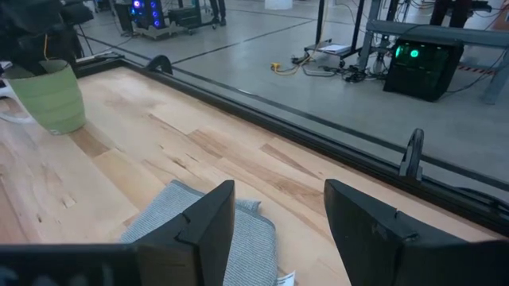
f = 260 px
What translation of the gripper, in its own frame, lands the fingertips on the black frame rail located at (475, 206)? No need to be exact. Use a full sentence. My fingers reach the black frame rail located at (475, 206) once I move 0.22 m to the right, 0.10 m down and 0.13 m forward.
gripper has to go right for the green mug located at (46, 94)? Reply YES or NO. NO.
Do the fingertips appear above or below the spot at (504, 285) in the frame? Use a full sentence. In the frame, the fingertips are above the spot at (504, 285).
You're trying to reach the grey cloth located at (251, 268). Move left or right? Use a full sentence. The side of the gripper that the grey cloth located at (251, 268) is on is the left.
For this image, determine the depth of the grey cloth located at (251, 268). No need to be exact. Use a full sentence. From the lens, the grey cloth located at (251, 268) is about 0.23 m away.
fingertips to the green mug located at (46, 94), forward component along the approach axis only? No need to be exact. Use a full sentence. Moving straight along its axis, the tool tip reaches the level of the green mug located at (46, 94) after 0.29 m.
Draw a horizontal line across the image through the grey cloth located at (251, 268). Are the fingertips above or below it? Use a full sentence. The fingertips appear above the grey cloth located at (251, 268) in the image.
